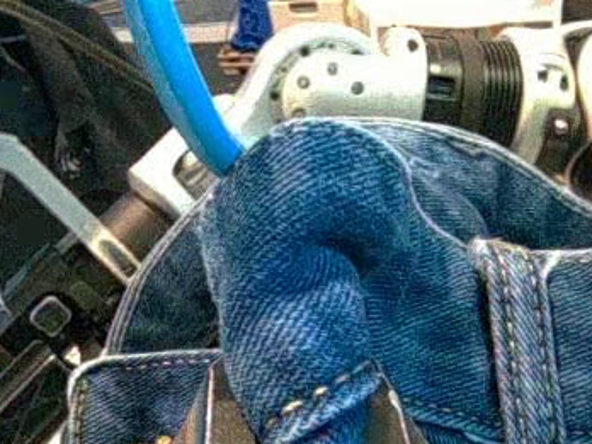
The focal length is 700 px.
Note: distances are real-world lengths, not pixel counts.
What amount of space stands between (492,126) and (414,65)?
0.154ft

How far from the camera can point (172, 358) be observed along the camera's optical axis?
0.120 metres

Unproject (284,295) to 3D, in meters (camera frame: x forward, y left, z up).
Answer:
(0.082, 0.001, -0.009)

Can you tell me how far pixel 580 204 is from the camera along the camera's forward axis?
0.164 meters

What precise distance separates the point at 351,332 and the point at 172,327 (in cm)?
6.8

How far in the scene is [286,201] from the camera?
3.34 inches

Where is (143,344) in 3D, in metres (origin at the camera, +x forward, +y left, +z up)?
(0.140, 0.031, -0.025)

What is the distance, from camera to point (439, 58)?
332mm

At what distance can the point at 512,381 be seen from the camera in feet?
0.385

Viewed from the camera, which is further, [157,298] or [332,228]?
[157,298]

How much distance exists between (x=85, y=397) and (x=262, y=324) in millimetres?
57

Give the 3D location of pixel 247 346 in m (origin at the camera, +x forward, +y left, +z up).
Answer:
(0.081, 0.006, -0.015)

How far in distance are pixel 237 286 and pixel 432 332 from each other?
0.142 feet

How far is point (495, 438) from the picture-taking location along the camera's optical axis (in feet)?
0.376

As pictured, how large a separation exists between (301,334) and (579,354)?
2.64 inches

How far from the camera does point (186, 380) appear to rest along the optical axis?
0.118 m

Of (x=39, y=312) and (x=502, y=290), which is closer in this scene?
(x=502, y=290)

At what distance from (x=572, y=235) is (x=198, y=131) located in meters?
0.106

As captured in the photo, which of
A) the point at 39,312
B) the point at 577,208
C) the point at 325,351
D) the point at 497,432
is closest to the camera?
the point at 325,351

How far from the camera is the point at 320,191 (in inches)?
3.39

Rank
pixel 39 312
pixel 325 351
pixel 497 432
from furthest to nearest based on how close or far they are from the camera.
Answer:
pixel 39 312, pixel 497 432, pixel 325 351

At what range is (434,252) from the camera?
0.126m

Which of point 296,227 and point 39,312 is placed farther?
point 39,312
